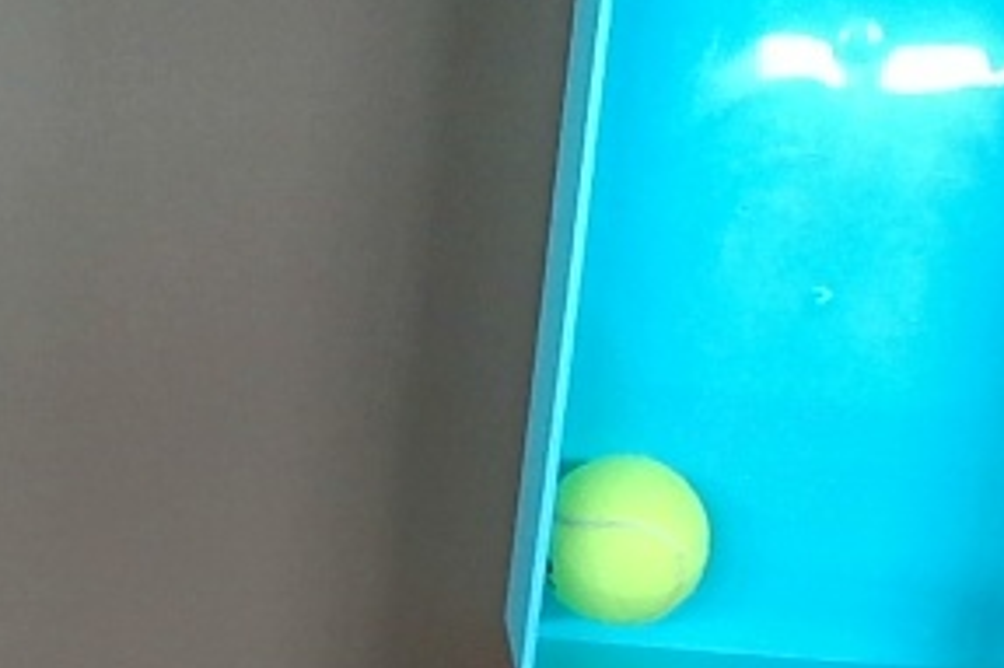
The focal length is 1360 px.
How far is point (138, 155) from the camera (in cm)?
53.2
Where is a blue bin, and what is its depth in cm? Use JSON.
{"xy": [949, 99], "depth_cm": 53.0}
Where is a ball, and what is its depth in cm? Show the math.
Position in the image: (631, 543)
Edge pixels: (629, 456), (629, 624)
Size in the image = 624 - 456 = 168 px
Physical size ≈ 6.4 cm
Depth = focal length · physical size / size in the image = 1360 · 6.4 / 168 = 51.8 cm
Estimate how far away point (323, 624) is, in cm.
57.3
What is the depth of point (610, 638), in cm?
57.6
